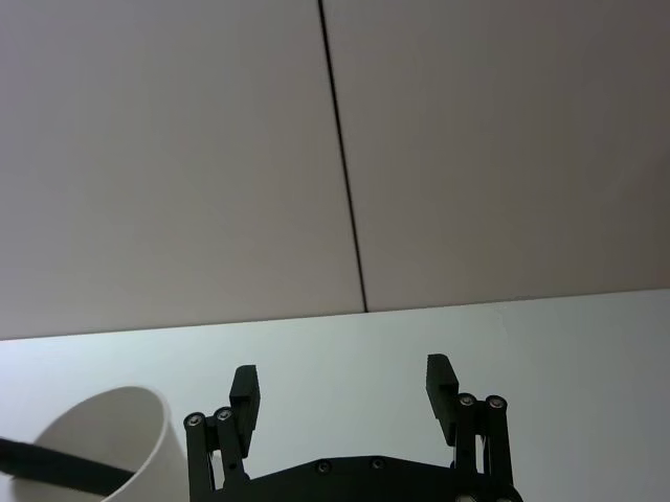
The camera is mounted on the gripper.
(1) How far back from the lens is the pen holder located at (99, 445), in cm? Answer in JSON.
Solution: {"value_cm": 28.2}
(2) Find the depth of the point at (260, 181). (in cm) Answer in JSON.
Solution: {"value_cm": 39.5}
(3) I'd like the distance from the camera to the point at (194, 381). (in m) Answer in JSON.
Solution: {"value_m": 0.433}
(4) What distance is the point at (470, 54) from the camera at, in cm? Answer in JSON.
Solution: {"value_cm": 32.5}
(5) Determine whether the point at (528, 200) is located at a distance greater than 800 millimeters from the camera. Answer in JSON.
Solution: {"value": false}
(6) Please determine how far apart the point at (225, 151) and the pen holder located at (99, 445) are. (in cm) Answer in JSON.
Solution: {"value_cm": 25.4}
